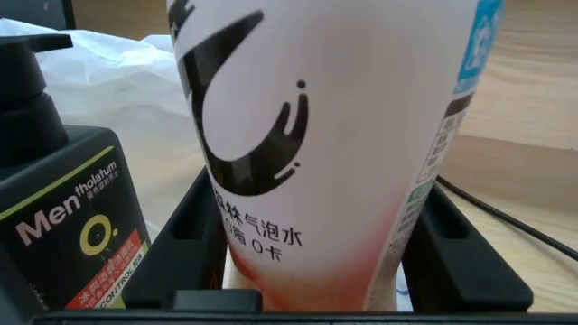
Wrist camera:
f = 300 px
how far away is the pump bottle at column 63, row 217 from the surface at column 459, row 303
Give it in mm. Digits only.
119
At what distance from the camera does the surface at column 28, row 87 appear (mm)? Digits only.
88
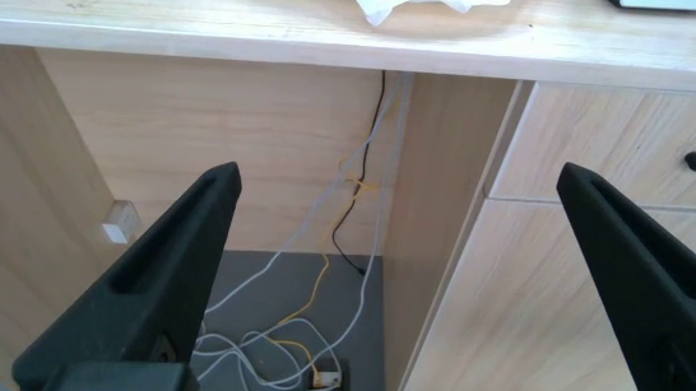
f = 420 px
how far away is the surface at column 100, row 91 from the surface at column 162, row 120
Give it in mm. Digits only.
126
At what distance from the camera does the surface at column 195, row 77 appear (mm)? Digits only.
838
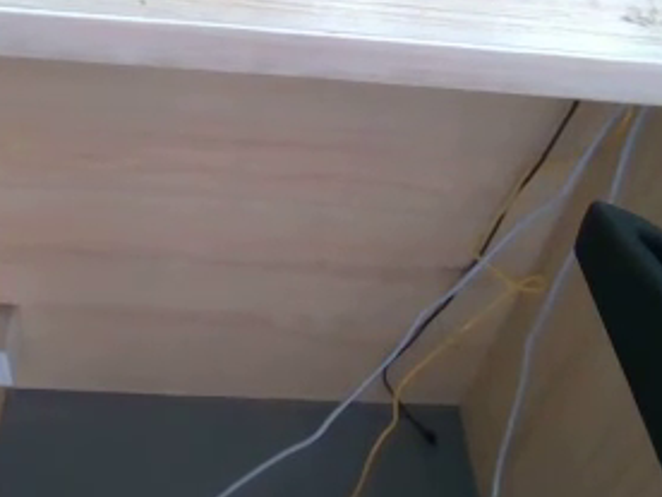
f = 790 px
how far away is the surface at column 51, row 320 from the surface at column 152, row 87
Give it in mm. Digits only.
414
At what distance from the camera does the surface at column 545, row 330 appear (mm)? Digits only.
1033
